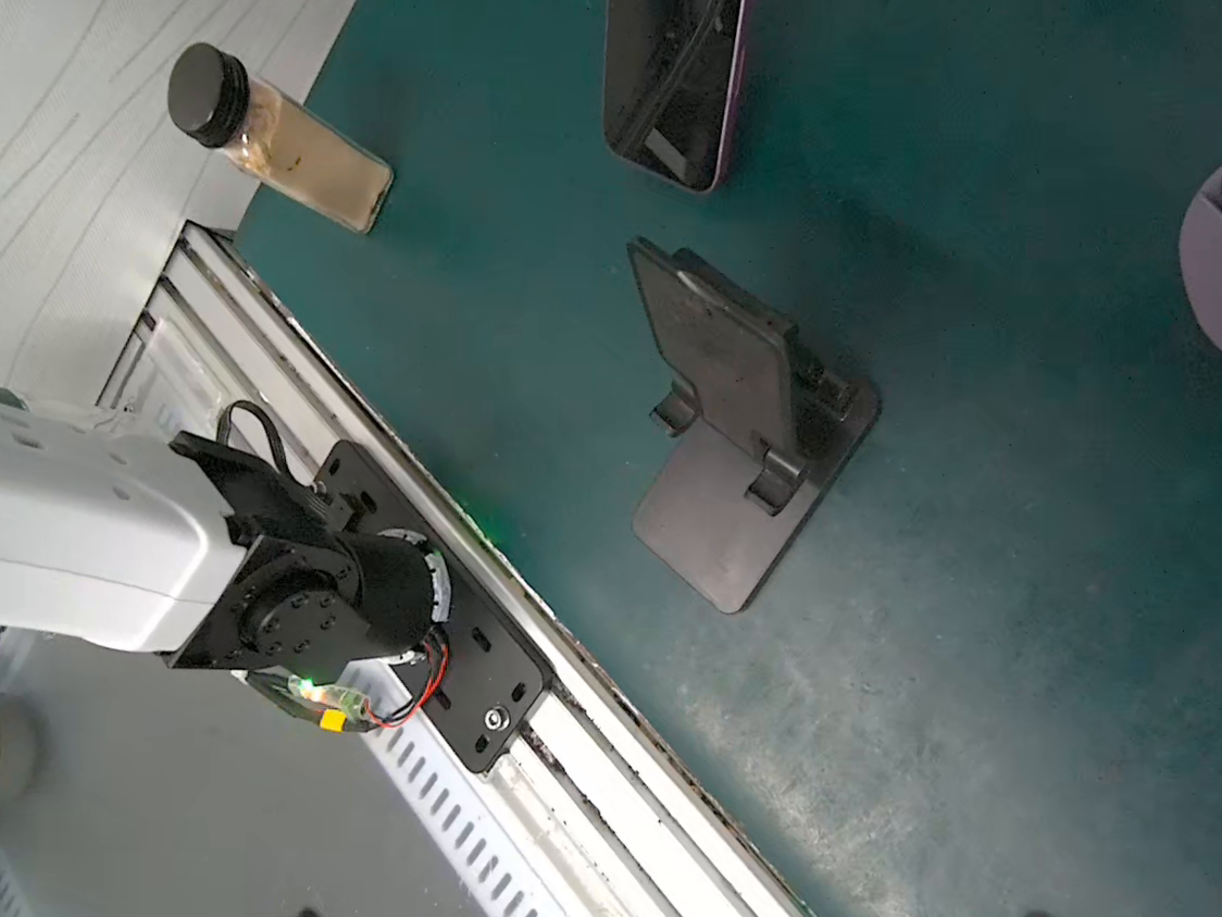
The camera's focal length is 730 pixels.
the small bottle breadth (cm): 4
sensor-to-small bottle distance (cm): 36
